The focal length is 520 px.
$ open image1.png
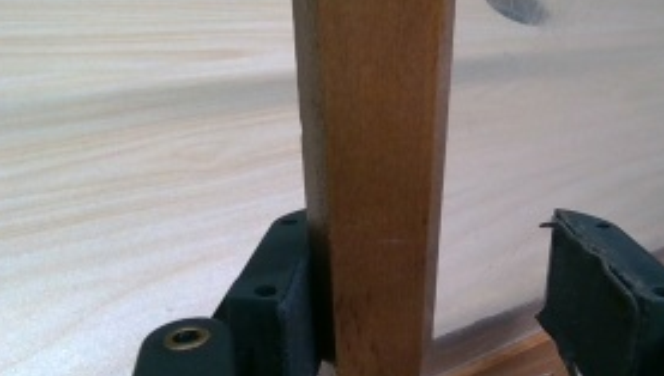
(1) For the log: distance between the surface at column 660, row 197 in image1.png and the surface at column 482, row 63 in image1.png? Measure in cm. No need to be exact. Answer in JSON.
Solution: {"estimate_cm": 7}
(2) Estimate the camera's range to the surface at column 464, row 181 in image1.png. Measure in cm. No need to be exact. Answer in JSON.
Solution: {"estimate_cm": 8}
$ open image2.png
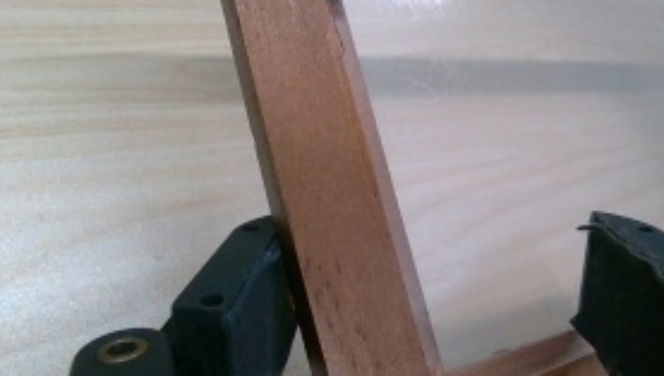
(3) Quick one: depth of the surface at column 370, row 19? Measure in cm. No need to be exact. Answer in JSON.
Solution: {"estimate_cm": 22}
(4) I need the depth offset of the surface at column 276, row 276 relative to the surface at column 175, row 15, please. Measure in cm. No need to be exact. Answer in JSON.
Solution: {"estimate_cm": -11}
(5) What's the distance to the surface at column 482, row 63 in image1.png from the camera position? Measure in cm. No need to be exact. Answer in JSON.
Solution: {"estimate_cm": 7}
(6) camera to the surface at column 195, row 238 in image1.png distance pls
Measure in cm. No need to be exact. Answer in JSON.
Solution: {"estimate_cm": 19}
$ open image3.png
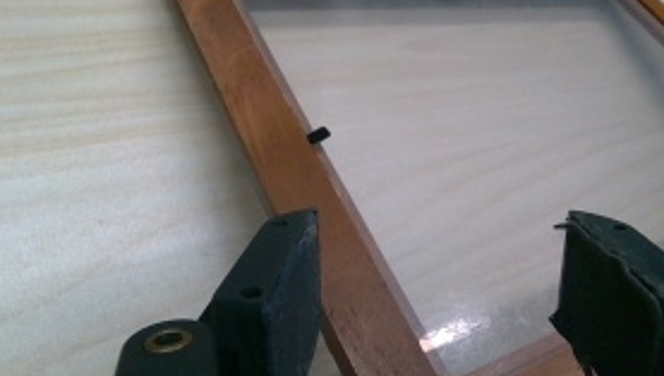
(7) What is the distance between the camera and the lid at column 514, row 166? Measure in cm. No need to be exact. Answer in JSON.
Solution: {"estimate_cm": 21}
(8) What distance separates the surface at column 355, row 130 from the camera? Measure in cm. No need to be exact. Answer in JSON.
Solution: {"estimate_cm": 19}
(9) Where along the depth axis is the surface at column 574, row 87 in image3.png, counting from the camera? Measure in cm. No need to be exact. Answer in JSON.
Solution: {"estimate_cm": 25}
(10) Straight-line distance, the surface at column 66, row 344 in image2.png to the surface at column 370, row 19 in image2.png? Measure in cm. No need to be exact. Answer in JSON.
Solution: {"estimate_cm": 16}
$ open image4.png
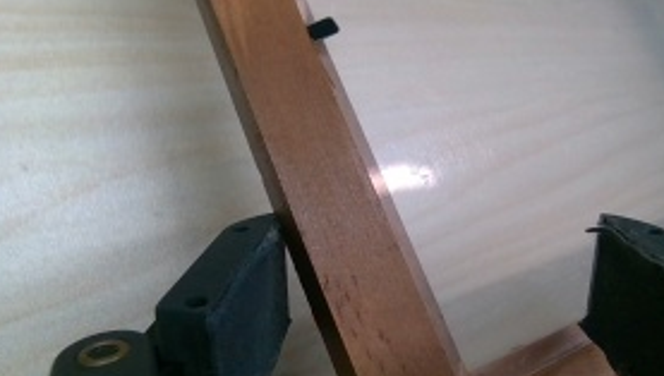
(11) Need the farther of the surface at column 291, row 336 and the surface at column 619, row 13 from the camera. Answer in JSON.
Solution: {"estimate": "surface at column 619, row 13"}
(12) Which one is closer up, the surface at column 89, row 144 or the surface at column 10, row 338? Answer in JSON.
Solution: {"estimate": "surface at column 10, row 338"}
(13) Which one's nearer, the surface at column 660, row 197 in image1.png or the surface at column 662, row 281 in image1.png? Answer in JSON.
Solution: {"estimate": "surface at column 662, row 281 in image1.png"}
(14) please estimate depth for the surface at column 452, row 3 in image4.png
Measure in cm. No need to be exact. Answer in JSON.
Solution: {"estimate_cm": 21}
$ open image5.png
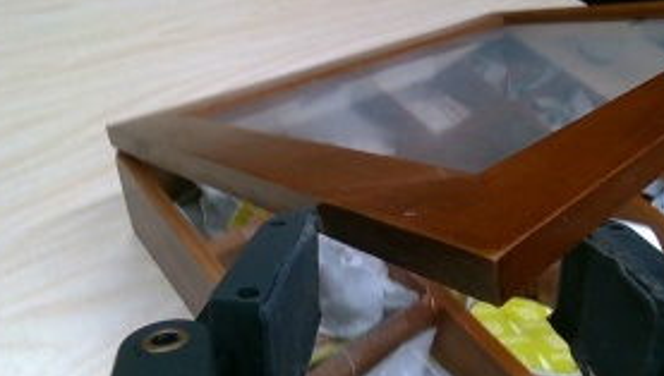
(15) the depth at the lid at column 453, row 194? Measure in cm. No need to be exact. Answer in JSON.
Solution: {"estimate_cm": 10}
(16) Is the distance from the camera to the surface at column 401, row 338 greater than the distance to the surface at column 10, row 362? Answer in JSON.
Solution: {"estimate": false}
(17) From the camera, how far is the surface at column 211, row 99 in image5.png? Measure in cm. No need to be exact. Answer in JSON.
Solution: {"estimate_cm": 26}
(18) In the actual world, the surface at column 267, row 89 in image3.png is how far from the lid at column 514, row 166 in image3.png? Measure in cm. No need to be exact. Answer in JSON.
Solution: {"estimate_cm": 11}
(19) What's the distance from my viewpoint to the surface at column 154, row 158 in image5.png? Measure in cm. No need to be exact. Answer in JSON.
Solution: {"estimate_cm": 21}
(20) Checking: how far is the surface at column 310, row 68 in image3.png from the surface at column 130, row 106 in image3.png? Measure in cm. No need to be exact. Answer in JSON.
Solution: {"estimate_cm": 7}
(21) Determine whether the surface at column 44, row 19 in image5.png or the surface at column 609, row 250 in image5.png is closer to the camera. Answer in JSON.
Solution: {"estimate": "surface at column 609, row 250 in image5.png"}
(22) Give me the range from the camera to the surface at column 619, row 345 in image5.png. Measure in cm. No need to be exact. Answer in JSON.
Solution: {"estimate_cm": 7}
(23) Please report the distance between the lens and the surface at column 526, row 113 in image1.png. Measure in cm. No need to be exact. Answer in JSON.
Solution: {"estimate_cm": 8}
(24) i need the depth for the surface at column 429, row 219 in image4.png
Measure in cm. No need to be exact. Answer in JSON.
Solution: {"estimate_cm": 16}
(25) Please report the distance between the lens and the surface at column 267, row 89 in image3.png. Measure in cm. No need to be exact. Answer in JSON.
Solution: {"estimate_cm": 16}
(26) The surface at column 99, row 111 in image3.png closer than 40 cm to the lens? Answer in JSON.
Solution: {"estimate": true}
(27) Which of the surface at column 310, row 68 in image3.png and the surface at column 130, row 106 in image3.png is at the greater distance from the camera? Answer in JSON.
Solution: {"estimate": "surface at column 310, row 68 in image3.png"}
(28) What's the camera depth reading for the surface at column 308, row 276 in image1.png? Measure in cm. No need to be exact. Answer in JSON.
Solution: {"estimate_cm": 8}
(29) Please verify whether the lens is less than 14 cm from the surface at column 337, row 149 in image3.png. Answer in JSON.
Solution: {"estimate": false}
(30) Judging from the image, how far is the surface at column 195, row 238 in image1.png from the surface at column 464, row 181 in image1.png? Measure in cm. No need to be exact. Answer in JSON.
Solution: {"estimate_cm": 13}
